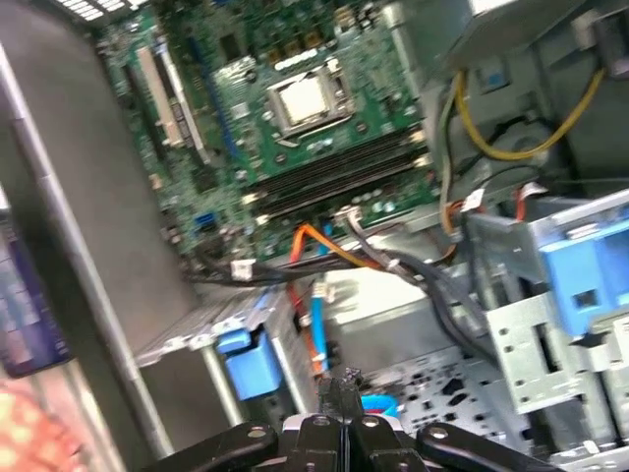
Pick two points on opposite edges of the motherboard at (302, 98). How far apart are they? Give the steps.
Real span ≈ 24.3 cm
Edges: (141, 156), (400, 63)
Apparent span = √((400 − 141)² + (156 − 63)²) = 275 px
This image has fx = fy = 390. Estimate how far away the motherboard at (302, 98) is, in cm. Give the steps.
Depth = focal length × real span ÷ apparent span = 390 × 24.3 ÷ 275 = 34.5 cm
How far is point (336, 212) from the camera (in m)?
0.338
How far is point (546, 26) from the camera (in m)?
0.262
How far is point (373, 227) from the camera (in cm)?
35.2
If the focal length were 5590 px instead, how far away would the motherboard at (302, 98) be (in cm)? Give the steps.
Depth = focal length × real span ÷ apparent span = 5590 × 24.3 ÷ 275 = 494.0 cm
